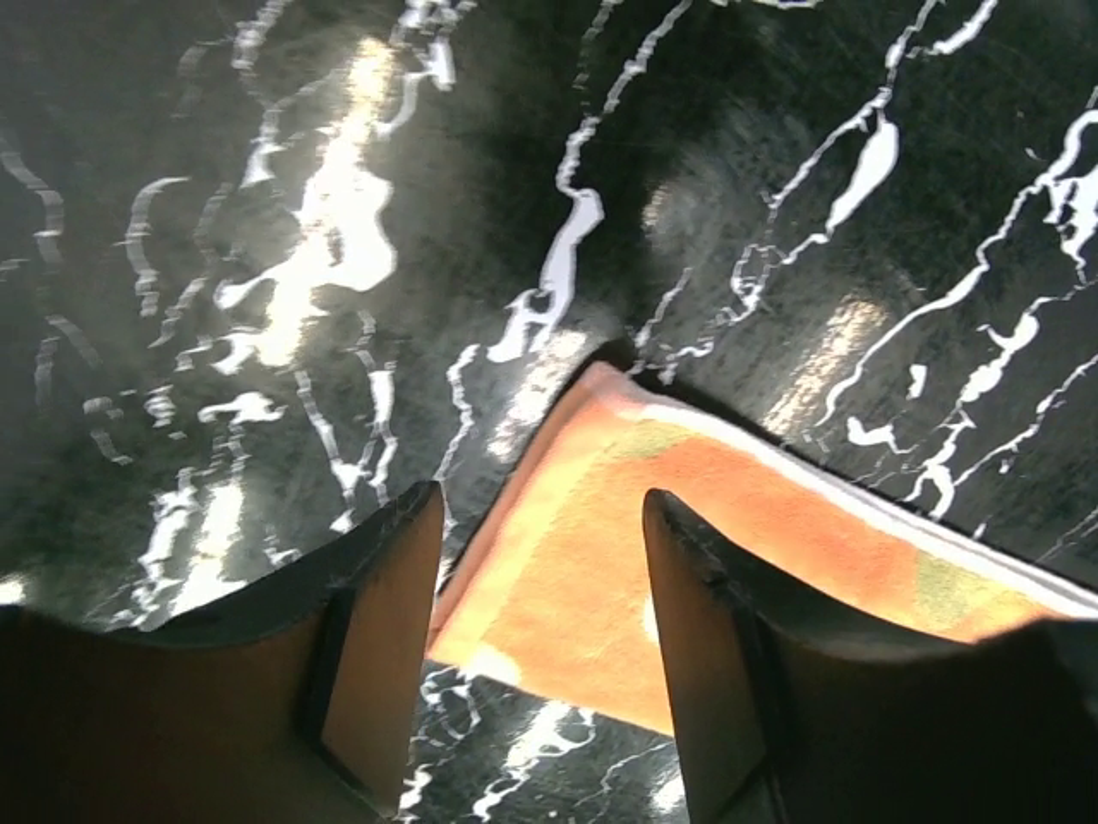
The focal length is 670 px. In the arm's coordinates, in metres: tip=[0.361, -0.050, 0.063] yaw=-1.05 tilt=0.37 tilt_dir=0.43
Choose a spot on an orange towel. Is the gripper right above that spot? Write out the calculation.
Orange towel: at (542, 610)
Where the gripper would land: (538, 400)
Gap right in the picture ≈ 0.001 m
Gap up in the picture ≈ -0.078 m
Picture right, in the arm's axes = (cos(yaw), sin(yaw)) = (cos(-1.05), sin(-1.05)) = (0.498, -0.867)
Picture up, in the arm's axes = (-sin(yaw), cos(yaw)) = (0.867, 0.498)
Move = gap right × picture right + gap up × picture up = 0.001 × (0.498, -0.867) + (-0.078) × (0.867, 0.498) = (-0.067, -0.040) m
New position = tip + move = (0.361, -0.050) + (-0.067, -0.040) = (0.294, -0.090) m
Length of the move = √((-0.067)² + (-0.040)²) = 0.078 m
Lined up (within 0.02 m)? 0.078 ≥ 0.02, so no
